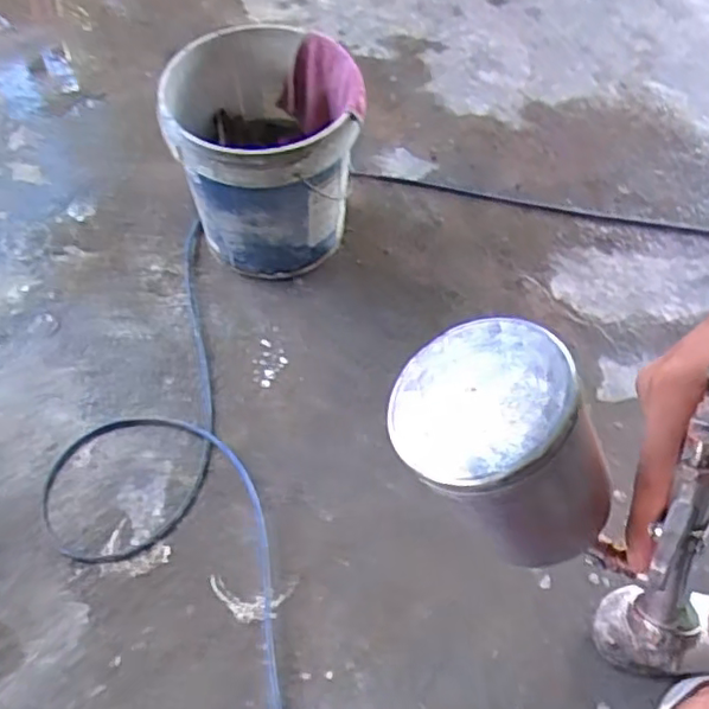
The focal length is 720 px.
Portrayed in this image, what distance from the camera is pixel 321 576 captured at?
1.065 metres

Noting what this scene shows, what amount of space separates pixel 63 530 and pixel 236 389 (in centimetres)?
35.5

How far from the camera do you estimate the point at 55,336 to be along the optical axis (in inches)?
52.93

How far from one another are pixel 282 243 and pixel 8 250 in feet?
2.011

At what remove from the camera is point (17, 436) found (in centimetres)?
121.5

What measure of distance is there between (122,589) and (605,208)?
1174mm

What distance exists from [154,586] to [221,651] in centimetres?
14.2

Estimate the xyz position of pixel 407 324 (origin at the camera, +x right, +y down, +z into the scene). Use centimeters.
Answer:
(9.8, -5.6, 133.0)

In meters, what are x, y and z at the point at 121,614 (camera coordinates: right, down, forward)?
(-0.339, 0.379, 1.044)

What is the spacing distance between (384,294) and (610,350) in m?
0.423

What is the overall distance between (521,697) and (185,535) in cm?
53.8

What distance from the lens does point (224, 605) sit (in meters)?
1.042

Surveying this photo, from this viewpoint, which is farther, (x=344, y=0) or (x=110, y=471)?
(x=344, y=0)

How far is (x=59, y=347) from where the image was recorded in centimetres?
132.3

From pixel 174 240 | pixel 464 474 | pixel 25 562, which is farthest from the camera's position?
pixel 174 240

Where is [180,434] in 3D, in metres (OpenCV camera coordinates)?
(-0.290, 0.134, 1.198)

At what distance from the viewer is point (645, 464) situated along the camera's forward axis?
0.336 metres

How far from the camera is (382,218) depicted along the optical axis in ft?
4.909

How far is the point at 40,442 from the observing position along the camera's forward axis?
1.209 m

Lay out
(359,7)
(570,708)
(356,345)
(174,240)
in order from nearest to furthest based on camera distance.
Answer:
(570,708)
(356,345)
(174,240)
(359,7)

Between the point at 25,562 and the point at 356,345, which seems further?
the point at 356,345

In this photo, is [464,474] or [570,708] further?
[570,708]

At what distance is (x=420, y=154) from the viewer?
64.87 inches
